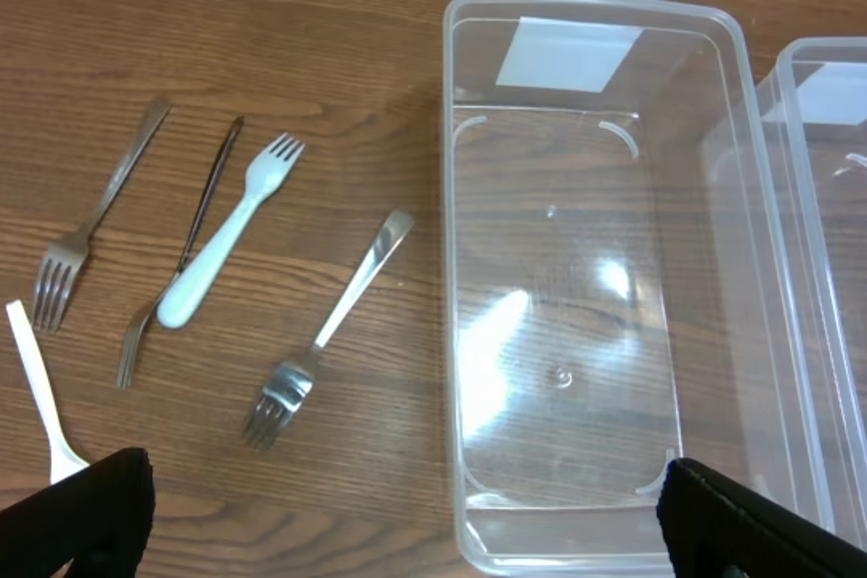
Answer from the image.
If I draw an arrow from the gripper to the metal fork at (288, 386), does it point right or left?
left
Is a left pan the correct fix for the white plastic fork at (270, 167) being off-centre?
yes
